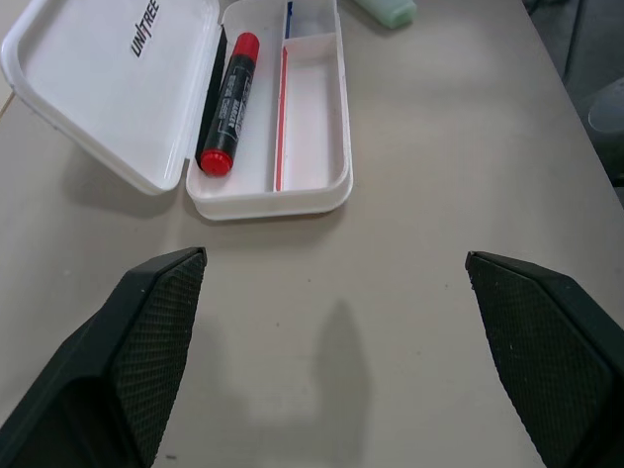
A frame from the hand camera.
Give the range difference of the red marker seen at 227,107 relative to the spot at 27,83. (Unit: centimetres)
Something like 8.5 centimetres.
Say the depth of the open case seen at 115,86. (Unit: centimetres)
The depth is 18.6 centimetres.
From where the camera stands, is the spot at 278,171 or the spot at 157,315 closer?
The spot at 157,315 is in front.
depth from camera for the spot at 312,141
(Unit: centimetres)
It's 22.3 centimetres away.
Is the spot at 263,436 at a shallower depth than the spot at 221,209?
yes
